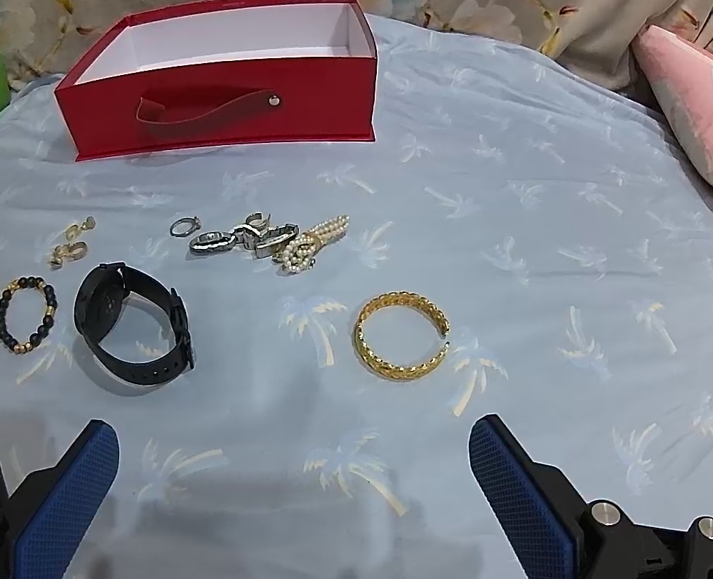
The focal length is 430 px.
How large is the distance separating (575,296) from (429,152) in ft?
0.683

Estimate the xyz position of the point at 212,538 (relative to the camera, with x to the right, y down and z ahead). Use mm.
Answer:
(-63, 116, 169)

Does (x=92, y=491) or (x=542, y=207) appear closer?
(x=92, y=491)

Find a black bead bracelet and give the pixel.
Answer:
(24, 315)

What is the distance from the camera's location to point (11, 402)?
0.198 meters

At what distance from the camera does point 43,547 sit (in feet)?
0.184

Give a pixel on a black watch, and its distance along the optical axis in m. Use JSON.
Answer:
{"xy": [129, 323], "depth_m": 0.250}

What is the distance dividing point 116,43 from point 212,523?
583 millimetres

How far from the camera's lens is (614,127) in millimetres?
539

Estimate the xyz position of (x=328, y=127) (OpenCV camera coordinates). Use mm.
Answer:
(-25, -161, 413)

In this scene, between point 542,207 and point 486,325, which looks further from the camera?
point 542,207

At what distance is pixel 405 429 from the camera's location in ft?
0.717

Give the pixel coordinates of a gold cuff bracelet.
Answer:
(403,338)

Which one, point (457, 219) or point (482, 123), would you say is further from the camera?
point (482, 123)

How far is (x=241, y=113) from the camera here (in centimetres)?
37.6

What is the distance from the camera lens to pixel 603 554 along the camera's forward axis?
2.29 inches

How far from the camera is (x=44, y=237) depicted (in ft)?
0.992

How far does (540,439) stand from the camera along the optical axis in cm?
21.8

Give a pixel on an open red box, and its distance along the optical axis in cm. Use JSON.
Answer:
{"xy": [223, 109], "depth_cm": 35.9}

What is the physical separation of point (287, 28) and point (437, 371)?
521 millimetres

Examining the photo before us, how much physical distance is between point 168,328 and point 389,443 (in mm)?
149
